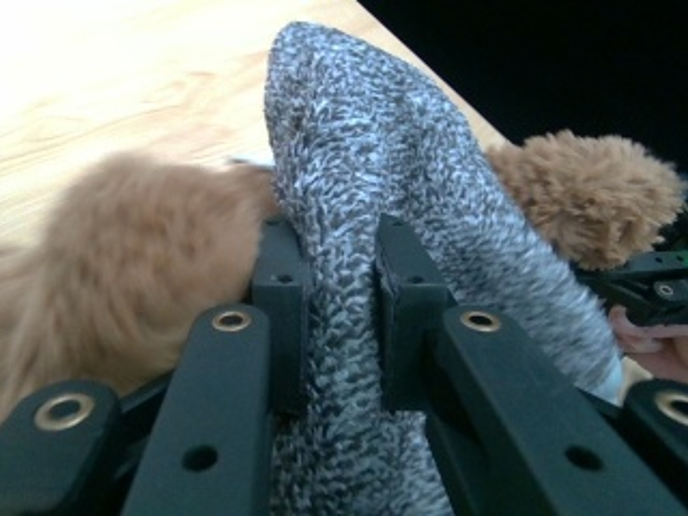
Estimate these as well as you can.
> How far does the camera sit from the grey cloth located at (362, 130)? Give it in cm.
10.2 cm.
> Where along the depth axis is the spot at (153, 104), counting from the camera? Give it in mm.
280 mm.
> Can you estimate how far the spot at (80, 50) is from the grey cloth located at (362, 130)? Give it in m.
0.260 m.
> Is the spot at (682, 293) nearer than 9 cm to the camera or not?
No.
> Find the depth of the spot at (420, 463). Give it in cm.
9.3 cm.
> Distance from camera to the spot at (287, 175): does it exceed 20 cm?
No.
